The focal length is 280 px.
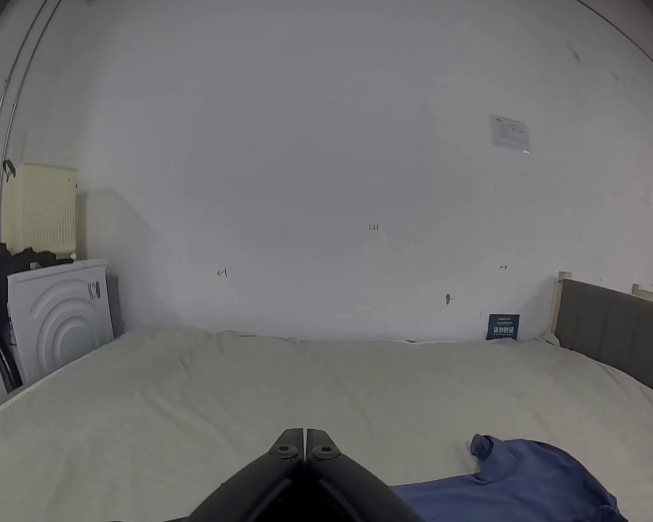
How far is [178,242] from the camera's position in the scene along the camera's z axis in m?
1.173

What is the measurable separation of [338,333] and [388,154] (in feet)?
2.575

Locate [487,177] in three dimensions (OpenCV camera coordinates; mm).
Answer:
(712, -395, 1103)

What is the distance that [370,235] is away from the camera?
44.78 inches

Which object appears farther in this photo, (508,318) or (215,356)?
(508,318)

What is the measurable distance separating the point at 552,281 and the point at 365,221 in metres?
0.986

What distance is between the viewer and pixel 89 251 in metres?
1.198

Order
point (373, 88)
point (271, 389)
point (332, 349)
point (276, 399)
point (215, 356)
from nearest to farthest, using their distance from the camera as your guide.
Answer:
point (276, 399), point (271, 389), point (215, 356), point (332, 349), point (373, 88)

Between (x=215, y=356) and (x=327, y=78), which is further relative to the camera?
(x=327, y=78)

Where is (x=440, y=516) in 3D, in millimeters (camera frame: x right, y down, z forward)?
(177, 359, 266)

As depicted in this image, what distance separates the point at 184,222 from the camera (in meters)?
1.168

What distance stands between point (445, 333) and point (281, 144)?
1078 mm

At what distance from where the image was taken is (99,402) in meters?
0.468

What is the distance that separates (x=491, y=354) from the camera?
0.906 m

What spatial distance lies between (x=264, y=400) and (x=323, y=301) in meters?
0.596

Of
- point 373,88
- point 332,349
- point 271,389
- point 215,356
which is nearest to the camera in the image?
point 271,389

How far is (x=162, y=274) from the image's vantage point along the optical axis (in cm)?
118.4

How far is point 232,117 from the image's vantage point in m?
1.135

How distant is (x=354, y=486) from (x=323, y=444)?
0.090ft

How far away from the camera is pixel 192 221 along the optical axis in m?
1.166

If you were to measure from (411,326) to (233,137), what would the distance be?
44.72 inches

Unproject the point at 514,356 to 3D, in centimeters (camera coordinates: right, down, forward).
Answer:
(72.8, 33.2, 87.4)

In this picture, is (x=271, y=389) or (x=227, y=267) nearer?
(x=271, y=389)
